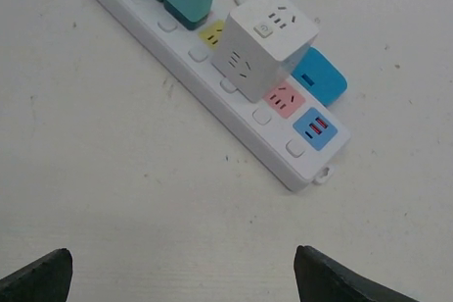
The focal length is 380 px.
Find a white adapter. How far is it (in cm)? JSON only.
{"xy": [267, 37], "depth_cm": 30.0}
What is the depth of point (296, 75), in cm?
37.7
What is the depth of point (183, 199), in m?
0.336
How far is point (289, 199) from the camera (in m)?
0.356
